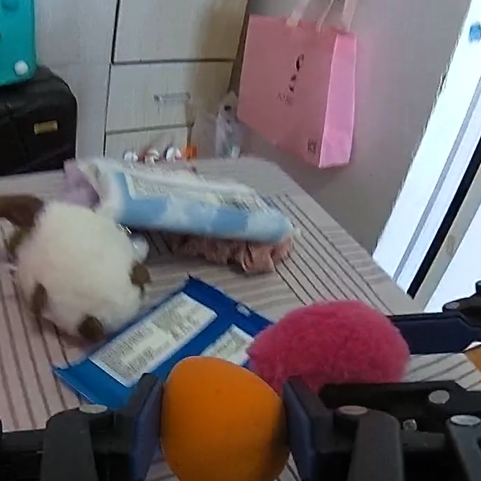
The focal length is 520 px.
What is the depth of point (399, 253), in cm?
100.6
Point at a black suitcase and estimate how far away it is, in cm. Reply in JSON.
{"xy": [14, 129], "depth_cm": 89.7}
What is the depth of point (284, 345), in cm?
19.9
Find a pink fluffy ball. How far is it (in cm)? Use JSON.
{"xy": [344, 341], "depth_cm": 19.2}
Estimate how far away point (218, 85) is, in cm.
134.5
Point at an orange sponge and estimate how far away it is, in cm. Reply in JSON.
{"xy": [224, 447], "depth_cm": 13.5}
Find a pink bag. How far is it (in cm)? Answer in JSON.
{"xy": [298, 70], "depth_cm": 98.4}
